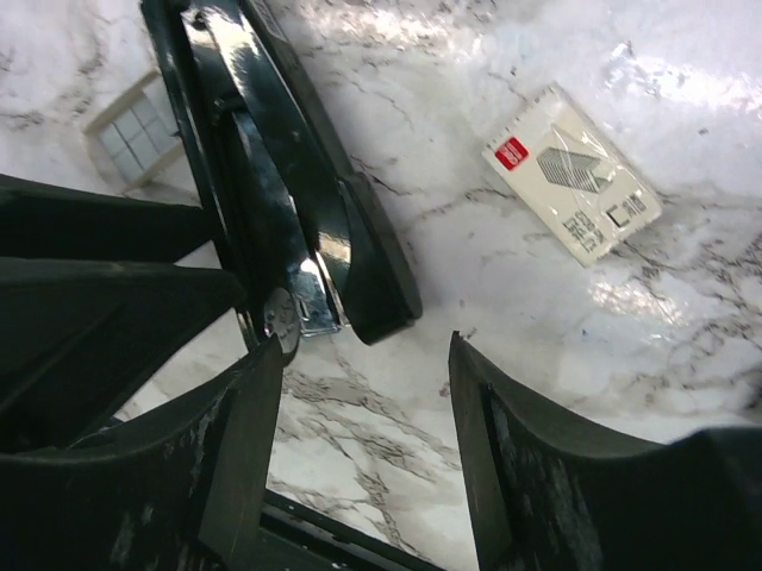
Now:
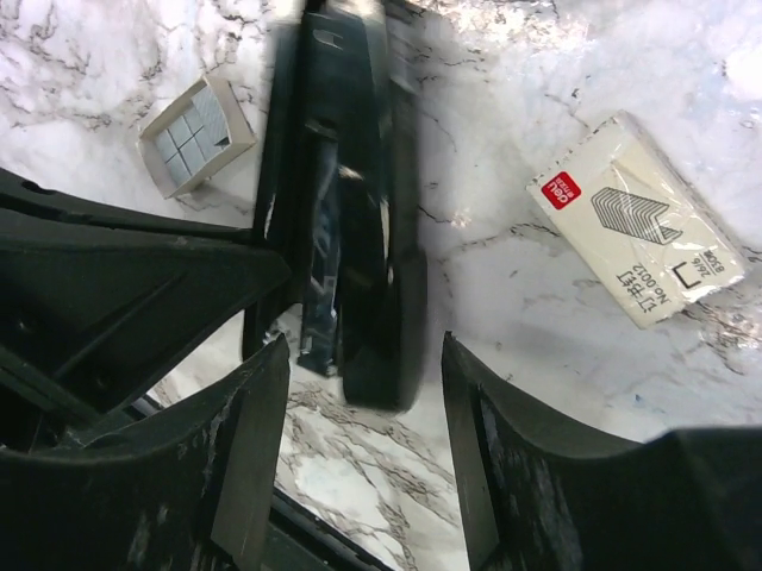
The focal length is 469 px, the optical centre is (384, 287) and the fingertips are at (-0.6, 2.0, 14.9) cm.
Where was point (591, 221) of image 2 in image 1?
[538, 178]
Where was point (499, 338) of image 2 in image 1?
[462, 296]
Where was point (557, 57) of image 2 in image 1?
[497, 41]
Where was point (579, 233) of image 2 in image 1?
[529, 189]
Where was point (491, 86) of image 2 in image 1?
[440, 67]
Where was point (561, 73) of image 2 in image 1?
[501, 54]
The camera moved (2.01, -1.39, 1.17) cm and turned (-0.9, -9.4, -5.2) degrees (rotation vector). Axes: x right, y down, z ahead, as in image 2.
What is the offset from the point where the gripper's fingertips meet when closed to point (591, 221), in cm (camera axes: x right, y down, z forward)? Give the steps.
Same point in image 1: (538, 178)
Lens distortion: small
Corrected for the turn = (538, 178) rotated by (0.9, 9.4, 5.2) degrees = (640, 181)
Parallax in x = 640 - 591 = 49 px
Pixels from centre = 640 - 384 = 256 px
Depth = (focal length · move right - pixels from centre · move ahead) / parallax = (469 · 2.01 - 256 · 1.17) / 49 = (942.69 - 299.52) / 49 = 643.17 / 49 = 13.1 cm
Right of the camera = (x - centre x) · depth / focal length = (591 - 384) · 13.1 / 469 = 5.8 cm
Down from the camera = (y - centre y) · depth / focal length = (221 - 287) · 13.1 / 469 = -1.8 cm
Offset = (right, down, depth) - fingertips = (5.8, -1.8, 13.1) - (-0.6, 2.0, 14.9) = (6.4, -3.8, -1.8) cm
Between the fingers? no
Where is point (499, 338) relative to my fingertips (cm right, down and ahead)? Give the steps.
Same point in image 1: (462, 296)
Lens distortion: small
Corrected for the turn = (462, 296) rotated by (0.9, 9.4, 5.2) degrees = (543, 300)
Parallax in x = 543 - 499 = 44 px
Pixels from centre = 543 - 384 = 159 px
Depth = (focal length · move right - pixels from centre · move ahead) / parallax = (469 · 2.01 - 159 · 1.17) / 44 = (942.69 - 186.03) / 44 = 756.66 / 44 = 17.2 cm
Right of the camera = (x - centre x) · depth / focal length = (499 - 384) · 17.2 / 469 = 4.2 cm
Down from the camera = (y - centre y) · depth / focal length = (338 - 287) · 17.2 / 469 = 1.9 cm
Offset = (right, down, depth) - fingertips = (4.2, 1.9, 17.2) - (-0.6, 2.0, 14.9) = (4.8, -0.1, 2.3) cm
Between the fingers? no
